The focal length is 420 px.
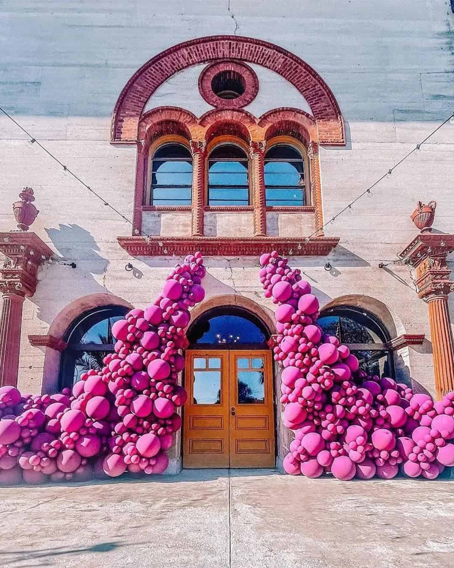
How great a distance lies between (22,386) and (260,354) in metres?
4.08

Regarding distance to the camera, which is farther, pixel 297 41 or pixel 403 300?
pixel 297 41

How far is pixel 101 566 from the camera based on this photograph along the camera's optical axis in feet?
8.66

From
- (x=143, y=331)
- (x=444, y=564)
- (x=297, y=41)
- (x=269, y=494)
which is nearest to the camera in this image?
(x=444, y=564)

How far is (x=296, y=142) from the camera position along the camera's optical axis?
28.5 feet

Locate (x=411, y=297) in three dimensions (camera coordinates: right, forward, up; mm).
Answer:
(3242, 7297, -240)

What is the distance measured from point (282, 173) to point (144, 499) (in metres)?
6.39

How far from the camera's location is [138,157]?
317 inches

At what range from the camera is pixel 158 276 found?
24.0 feet

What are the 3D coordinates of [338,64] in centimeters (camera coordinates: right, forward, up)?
(233, 873, 460)

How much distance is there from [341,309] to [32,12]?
8966 millimetres

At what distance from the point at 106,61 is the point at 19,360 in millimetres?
6174

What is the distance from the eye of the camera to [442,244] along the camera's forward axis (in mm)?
6941

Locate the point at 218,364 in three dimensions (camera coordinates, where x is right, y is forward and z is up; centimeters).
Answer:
(-16, 761, -148)

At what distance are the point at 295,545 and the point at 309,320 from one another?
3548 millimetres

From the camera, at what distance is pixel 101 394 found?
19.2ft

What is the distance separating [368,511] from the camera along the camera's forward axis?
157 inches

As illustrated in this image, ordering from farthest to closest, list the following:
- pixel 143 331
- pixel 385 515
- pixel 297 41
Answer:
pixel 297 41 > pixel 143 331 > pixel 385 515

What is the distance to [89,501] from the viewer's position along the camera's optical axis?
177 inches

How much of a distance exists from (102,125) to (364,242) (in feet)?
18.2

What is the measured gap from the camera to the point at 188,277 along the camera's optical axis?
21.2ft

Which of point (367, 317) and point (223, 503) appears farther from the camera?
point (367, 317)

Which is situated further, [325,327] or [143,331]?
[325,327]
